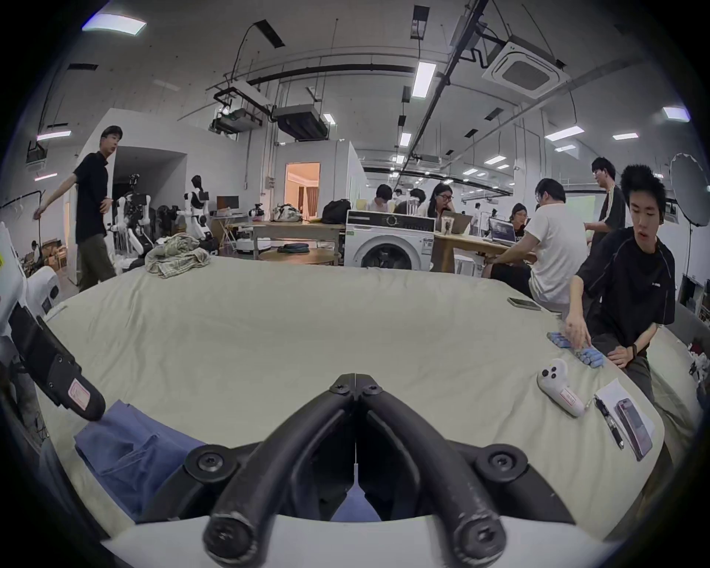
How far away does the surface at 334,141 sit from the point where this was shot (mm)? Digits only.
5375

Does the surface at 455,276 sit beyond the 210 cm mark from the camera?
No

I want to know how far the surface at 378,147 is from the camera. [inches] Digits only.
284.0

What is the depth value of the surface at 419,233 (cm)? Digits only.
129.3

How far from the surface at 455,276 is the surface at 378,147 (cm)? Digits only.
826.3

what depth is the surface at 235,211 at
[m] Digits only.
4.786

